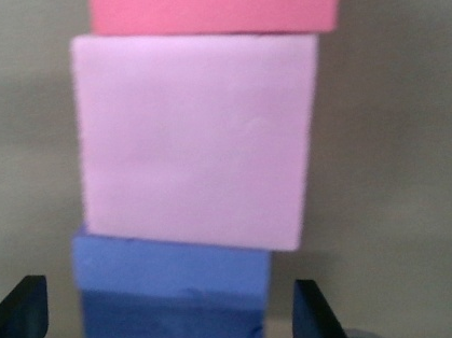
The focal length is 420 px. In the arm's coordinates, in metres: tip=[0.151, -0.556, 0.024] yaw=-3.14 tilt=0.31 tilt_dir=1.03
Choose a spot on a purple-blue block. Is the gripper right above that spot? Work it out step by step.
Purple-blue block: at (173, 326)
Where the gripper would land: (171, 300)
Error right in the image ≈ 0.008 m
Error up in the image ≈ 0.016 m, ignoring height (the point only appears below the landing spot because of the viewpoint)
Image right, in the arm's axes = (cos(yaw), sin(yaw)) = (cos(-3.14), sin(-3.14)) = (-1.000, -0.002)
Image up, in the arm's axes = (-sin(yaw), cos(yaw)) = (0.002, -1.000)
Move = error right · image right + error up · image up = 0.008 · (-1.000, -0.002) + 0.016 · (0.002, -1.000) = (-0.008, -0.016) m
New position = tip + move = (0.151, -0.556) + (-0.008, -0.016) = (0.143, -0.572) m
Distance to move = √((-0.008)² + (-0.016)²) = 0.018 m
Lined up (within 0.02 m)? 0.018 < 0.02, so yes
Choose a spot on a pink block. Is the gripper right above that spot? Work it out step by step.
Pink block: at (194, 138)
Where the gripper would land: (171, 300)
Error right in the image ≈ 0.015 m
Error up in the image ≈ 0.078 m
Image right, in the arm's axes = (cos(yaw), sin(yaw)) = (cos(-3.14), sin(-3.14)) = (-1.000, -0.002)
Image up, in the arm's axes = (-sin(yaw), cos(yaw)) = (0.002, -1.000)
Move = error right · image right + error up · image up = 0.015 · (-1.000, -0.002) + 0.078 · (0.002, -1.000) = (-0.015, -0.078) m
New position = tip + move = (0.151, -0.556) + (-0.015, -0.078) = (0.136, -0.634) m
Distance to move = √((-0.015)² + (-0.078)²) = 0.079 m
Lined up (within 0.02 m)? 0.079 ≥ 0.02, so no
